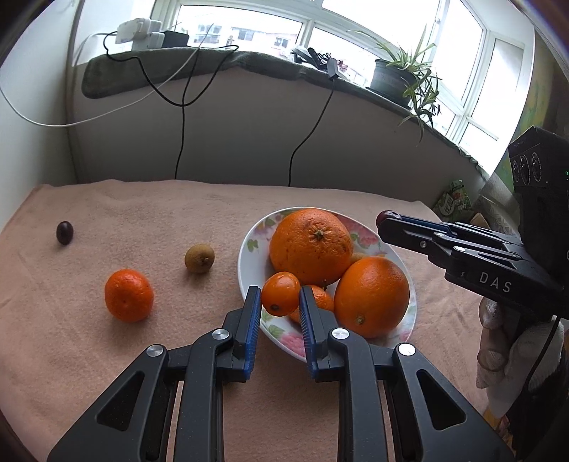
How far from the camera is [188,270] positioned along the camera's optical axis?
184mm

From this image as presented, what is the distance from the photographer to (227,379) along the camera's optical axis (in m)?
0.067

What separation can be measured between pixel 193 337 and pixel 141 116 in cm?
38.0

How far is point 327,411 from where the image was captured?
0.121 m

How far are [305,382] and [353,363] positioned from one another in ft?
0.330

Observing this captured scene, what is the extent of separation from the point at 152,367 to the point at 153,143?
0.407m

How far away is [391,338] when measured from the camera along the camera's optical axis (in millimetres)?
154

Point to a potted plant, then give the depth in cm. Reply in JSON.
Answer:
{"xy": [395, 76], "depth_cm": 39.4}

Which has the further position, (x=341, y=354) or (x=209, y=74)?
(x=209, y=74)

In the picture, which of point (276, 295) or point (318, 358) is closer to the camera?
point (318, 358)

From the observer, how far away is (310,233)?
170 millimetres

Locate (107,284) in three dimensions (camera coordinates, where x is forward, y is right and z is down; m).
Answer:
(0.120, -0.126, 0.035)

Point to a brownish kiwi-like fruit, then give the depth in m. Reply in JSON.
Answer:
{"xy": [199, 258], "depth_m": 0.175}

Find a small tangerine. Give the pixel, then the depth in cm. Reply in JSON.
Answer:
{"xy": [280, 293], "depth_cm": 11.6}

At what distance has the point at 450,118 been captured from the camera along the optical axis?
129.2 centimetres

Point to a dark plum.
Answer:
(65, 233)

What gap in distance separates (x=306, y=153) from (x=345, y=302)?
1.229 ft

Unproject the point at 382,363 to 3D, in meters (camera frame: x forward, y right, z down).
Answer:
(0.064, 0.037, 0.047)

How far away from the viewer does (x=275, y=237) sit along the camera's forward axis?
7.28 inches

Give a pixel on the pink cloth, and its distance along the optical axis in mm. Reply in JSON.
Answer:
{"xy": [142, 213], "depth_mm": 215}

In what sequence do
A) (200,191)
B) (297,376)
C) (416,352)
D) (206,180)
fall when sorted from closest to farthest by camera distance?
(416,352), (297,376), (200,191), (206,180)

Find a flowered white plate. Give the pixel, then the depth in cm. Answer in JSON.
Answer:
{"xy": [249, 245], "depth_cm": 18.6}

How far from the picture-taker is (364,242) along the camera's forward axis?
242 millimetres
